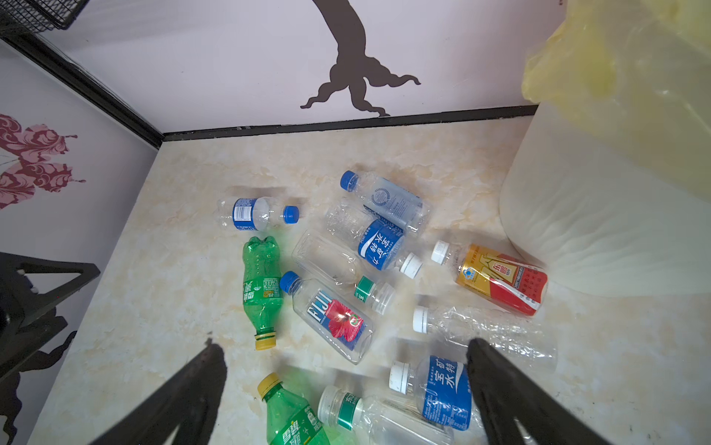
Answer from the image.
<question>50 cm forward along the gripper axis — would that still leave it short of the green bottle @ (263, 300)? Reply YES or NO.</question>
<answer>NO.</answer>
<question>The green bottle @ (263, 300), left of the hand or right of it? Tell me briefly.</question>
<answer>The green bottle @ (263, 300)? left.</answer>
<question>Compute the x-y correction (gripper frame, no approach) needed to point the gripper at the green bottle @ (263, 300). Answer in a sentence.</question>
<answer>It's 12.1 cm to the left and 19.5 cm down in the gripper's frame.</answer>
